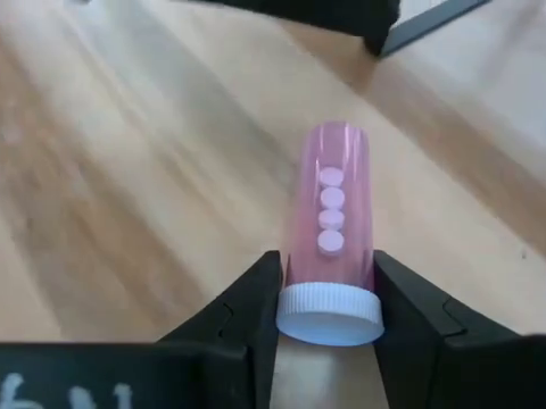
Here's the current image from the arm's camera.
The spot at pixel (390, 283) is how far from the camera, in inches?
~3.3 in
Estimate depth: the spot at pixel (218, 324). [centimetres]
~6.4 cm
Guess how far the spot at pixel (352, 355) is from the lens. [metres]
~0.105 m
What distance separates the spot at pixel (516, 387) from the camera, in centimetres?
~4.4 cm
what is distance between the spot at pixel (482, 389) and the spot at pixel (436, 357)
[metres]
~0.012 m
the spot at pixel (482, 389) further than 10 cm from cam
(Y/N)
N
